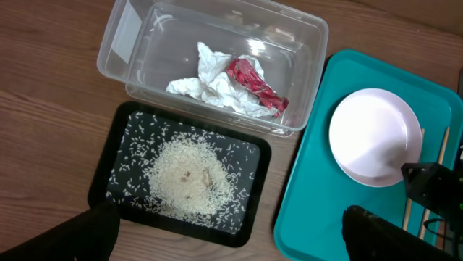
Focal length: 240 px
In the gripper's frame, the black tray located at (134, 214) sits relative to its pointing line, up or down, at 9.3 inches down.
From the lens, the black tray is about 16.0 inches away.
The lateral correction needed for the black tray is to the left.
